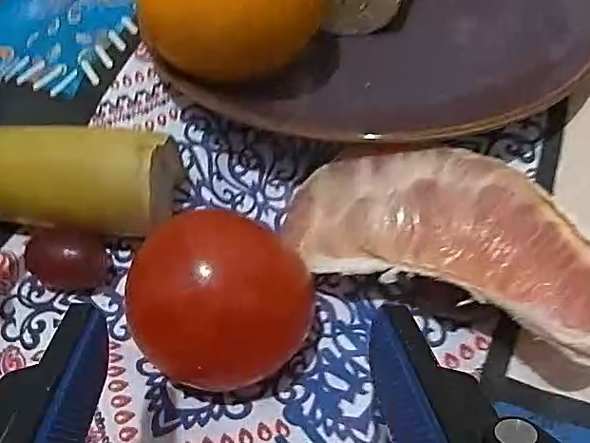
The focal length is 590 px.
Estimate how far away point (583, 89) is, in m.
0.188
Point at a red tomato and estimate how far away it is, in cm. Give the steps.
Position in the image: (217, 296)
Edge pixels: (151, 234), (282, 365)
Size in the image = √((282 − 151)² + (365 − 234)²) = 185 px
Physical size ≈ 4.6 cm
Distance = focal length × physical size / size in the image = 590 × 4.6 / 185 = 14.7 cm
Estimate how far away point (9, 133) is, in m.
0.192
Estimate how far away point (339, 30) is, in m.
0.221
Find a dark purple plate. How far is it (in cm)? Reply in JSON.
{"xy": [486, 47], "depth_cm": 20.4}
